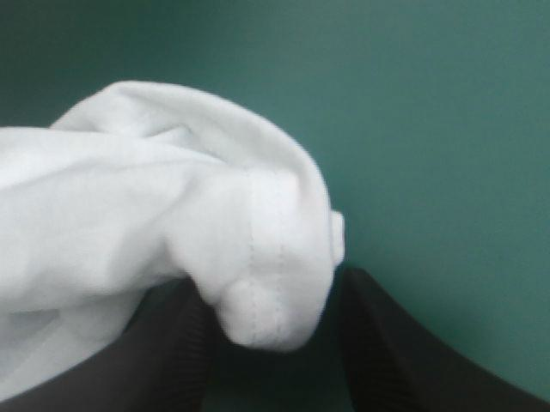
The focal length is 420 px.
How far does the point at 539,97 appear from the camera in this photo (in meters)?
0.126

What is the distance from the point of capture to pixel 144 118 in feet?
0.387

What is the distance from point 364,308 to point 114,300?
6.6 centimetres

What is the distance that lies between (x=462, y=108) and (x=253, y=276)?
0.080 metres

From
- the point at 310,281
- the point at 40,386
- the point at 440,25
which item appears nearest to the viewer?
the point at 40,386

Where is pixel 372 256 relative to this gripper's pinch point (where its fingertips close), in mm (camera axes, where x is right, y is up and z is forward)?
(28, 11, 4)

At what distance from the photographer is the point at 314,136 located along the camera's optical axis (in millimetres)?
130

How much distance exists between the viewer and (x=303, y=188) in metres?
0.107

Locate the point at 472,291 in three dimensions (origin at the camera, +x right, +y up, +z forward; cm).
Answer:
(5.7, -3.1, 12.4)

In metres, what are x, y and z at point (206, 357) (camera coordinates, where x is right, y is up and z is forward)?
(-0.017, -0.043, 0.108)

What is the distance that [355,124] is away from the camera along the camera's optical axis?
12.9cm

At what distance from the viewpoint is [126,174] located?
0.107 m

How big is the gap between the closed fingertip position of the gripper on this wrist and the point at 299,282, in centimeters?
2.2

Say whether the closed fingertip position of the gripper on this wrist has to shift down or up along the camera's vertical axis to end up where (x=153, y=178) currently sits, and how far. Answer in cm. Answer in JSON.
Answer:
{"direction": "up", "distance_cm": 3.4}

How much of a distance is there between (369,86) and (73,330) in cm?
11.0

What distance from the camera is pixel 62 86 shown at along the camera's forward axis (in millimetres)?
137

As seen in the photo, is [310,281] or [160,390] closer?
[160,390]

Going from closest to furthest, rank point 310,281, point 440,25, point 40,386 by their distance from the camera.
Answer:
point 40,386, point 310,281, point 440,25

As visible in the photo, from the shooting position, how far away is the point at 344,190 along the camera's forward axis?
12.8 centimetres

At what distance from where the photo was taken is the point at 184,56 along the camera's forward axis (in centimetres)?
13.5

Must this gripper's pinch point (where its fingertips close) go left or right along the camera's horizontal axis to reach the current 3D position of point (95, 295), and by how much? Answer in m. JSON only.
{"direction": "left", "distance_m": 0.045}

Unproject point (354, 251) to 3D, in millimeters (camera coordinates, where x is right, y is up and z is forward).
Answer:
(24, -20, 127)

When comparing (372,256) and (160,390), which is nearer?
(160,390)

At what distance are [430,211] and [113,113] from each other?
0.310 ft

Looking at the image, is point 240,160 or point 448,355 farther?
point 240,160

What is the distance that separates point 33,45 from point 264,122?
8.5cm

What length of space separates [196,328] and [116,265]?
2.5cm
